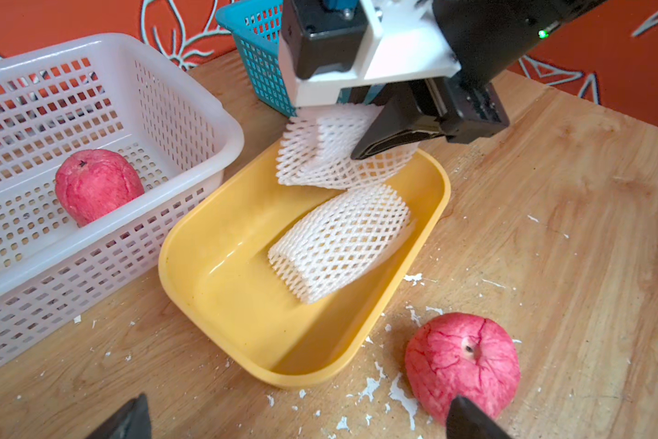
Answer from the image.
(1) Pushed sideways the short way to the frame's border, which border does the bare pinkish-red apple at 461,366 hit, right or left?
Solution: Right
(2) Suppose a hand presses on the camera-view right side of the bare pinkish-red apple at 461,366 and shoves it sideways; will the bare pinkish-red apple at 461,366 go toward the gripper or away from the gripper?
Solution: Toward the gripper
